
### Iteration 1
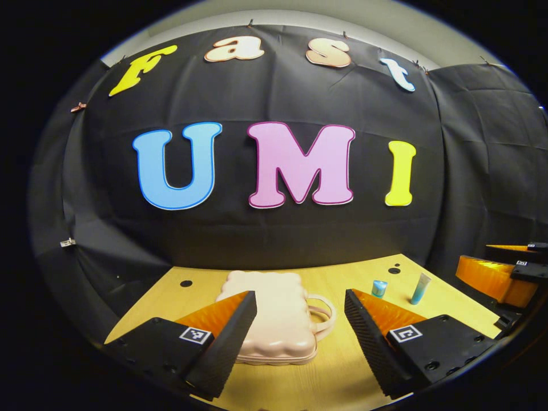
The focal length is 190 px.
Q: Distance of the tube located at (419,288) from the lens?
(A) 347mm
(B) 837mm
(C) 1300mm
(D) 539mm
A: A
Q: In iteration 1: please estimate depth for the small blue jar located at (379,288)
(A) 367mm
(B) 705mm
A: A

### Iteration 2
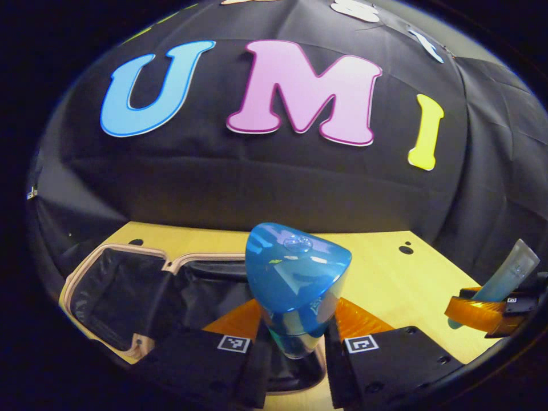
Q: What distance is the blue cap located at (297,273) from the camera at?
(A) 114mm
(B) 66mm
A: B
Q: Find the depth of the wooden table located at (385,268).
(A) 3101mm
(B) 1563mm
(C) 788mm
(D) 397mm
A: D
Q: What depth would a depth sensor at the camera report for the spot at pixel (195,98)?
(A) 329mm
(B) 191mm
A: A
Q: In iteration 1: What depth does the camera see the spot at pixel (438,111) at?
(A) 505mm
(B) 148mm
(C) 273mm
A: A
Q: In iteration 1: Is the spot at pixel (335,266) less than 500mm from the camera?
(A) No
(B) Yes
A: A
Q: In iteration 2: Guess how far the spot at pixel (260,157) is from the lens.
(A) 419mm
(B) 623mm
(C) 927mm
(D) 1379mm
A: A
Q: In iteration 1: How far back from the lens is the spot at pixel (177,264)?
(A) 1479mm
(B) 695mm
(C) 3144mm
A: B
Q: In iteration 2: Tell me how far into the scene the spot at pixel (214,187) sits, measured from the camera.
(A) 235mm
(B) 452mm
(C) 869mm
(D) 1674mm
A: B
